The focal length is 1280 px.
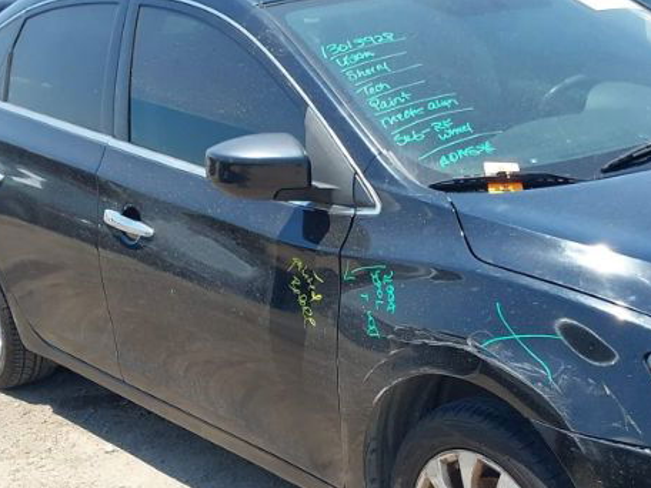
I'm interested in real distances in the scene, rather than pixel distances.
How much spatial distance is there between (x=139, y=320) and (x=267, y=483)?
775 millimetres

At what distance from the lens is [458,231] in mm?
3180

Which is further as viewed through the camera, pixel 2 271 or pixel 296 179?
pixel 2 271

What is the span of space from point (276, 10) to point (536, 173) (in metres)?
1.00

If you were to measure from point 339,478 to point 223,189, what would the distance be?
861 millimetres

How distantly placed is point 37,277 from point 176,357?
960 millimetres

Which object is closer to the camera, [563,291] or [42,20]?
[563,291]

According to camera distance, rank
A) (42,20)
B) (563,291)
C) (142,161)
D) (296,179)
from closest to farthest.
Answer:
(563,291) → (296,179) → (142,161) → (42,20)

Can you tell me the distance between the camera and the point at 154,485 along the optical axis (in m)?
4.65

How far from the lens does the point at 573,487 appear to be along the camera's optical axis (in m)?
2.86

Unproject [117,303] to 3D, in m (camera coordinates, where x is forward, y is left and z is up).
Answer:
(4.37, 0.69, -0.20)

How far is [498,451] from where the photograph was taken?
2971 millimetres

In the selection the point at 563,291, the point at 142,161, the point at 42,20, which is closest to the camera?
the point at 563,291

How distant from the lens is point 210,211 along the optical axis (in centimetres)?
385

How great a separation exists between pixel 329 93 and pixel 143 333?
1160 mm

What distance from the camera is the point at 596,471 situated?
274cm

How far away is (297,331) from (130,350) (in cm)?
102

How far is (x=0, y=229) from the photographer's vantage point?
5036 millimetres

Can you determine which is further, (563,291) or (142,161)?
(142,161)

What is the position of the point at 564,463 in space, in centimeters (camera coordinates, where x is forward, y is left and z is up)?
(282, -54, -49)

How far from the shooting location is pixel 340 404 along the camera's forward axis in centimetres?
346

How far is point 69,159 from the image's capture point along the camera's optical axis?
4523 millimetres

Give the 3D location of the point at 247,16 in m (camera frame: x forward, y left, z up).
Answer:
(3.91, 0.22, 0.67)
